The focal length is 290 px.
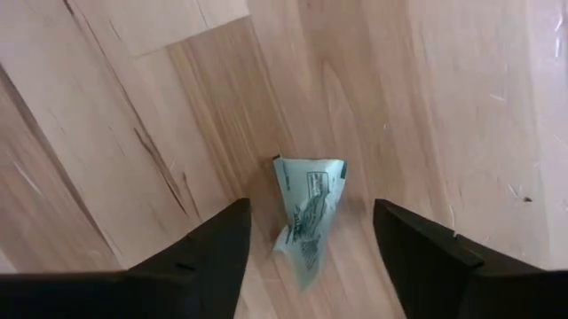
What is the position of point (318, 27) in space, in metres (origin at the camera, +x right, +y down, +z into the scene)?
(0.011, -0.048, 0.104)

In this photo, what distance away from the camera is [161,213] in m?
0.126

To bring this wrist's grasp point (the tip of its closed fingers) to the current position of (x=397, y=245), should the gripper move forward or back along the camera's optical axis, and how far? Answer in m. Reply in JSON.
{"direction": "back", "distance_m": 0.021}

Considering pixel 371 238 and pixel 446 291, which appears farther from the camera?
pixel 371 238

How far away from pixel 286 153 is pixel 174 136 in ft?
0.150

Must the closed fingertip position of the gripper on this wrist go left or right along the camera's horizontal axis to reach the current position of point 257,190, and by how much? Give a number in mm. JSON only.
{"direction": "left", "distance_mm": 24}

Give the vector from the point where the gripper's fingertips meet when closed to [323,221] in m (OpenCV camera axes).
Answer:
(0.004, 0.008, 0.012)

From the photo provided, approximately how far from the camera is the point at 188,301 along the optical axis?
0.181ft

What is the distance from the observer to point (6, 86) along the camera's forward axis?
4.42 inches

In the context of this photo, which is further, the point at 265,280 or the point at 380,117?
the point at 265,280

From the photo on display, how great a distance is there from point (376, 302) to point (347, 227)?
0.042m

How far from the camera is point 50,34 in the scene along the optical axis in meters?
0.106

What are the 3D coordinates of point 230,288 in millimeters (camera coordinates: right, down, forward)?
(-16, 36, 81)

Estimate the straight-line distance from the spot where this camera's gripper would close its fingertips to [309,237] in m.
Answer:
0.020

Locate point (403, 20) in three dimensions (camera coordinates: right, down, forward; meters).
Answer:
(0.041, -0.050, 0.102)

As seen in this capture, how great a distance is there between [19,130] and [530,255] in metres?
0.223

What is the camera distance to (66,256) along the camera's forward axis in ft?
0.436

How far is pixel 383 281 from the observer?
5.18 inches

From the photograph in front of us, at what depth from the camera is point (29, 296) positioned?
0.036 meters

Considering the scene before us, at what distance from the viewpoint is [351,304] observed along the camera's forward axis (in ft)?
0.444

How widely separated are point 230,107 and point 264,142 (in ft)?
0.062

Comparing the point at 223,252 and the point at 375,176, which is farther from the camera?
the point at 375,176

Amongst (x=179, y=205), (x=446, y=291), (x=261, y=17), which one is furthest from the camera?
(x=179, y=205)

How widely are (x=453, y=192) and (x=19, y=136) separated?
181mm

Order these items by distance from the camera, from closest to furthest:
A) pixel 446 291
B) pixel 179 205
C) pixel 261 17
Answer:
1. pixel 446 291
2. pixel 261 17
3. pixel 179 205

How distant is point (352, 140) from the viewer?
11.4cm
